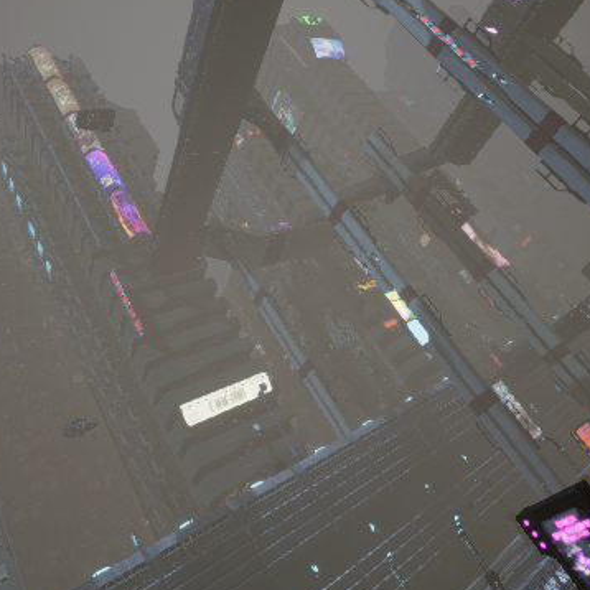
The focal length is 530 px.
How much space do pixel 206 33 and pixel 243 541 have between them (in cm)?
3658

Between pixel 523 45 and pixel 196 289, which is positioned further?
pixel 196 289

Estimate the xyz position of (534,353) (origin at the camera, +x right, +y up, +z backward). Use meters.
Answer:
(24.02, -5.70, -51.89)

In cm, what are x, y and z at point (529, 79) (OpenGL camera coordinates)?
(1956, 1794, -4209)

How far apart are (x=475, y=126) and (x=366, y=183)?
1359 cm

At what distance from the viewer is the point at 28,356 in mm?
78105

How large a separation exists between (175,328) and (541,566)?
41.3 metres

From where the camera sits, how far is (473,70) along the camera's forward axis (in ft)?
100

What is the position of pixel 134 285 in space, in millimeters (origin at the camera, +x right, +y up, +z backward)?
(-17783, 1210, -59770)

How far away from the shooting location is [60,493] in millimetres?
70286

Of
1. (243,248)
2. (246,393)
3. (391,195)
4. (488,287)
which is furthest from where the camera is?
(243,248)

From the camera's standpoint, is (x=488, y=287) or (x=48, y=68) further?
(x=48, y=68)

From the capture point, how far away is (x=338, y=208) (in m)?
41.9

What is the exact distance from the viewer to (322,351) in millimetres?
68594

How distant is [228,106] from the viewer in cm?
4545

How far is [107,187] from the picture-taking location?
67.3 m

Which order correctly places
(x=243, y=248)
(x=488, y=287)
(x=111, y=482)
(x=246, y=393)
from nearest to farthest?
(x=488, y=287), (x=246, y=393), (x=243, y=248), (x=111, y=482)

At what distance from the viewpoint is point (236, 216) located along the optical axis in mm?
74294

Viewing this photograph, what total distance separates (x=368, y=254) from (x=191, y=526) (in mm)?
22633

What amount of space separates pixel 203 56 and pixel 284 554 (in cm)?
3717

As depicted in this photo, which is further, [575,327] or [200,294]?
[200,294]

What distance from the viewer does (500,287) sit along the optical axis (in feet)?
145

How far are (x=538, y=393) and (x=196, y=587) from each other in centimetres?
3994
